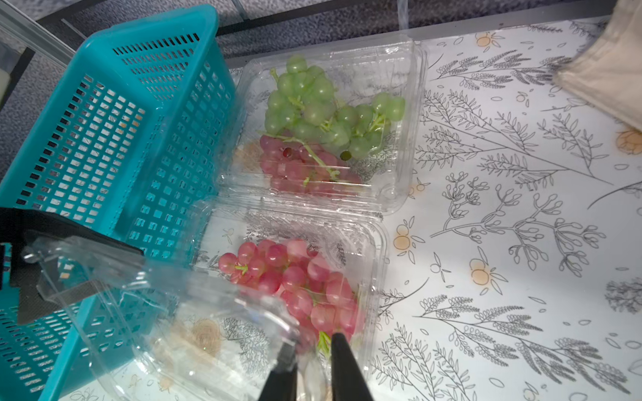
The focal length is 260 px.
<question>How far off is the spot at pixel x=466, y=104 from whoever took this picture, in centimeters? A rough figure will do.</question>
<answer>I'd say 24 centimeters.</answer>
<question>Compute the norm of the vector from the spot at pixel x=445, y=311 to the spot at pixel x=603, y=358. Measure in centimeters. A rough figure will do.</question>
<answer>They're about 8 centimeters apart.</answer>
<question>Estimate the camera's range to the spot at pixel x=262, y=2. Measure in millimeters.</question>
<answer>Roughly 327 millimeters from the viewpoint.</answer>
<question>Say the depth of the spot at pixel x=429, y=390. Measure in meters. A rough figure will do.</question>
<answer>It's about 0.18 meters away.</answer>
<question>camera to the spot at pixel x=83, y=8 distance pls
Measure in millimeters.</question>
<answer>Roughly 401 millimeters from the viewpoint.</answer>
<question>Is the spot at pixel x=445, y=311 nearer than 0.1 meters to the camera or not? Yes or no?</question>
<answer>No</answer>
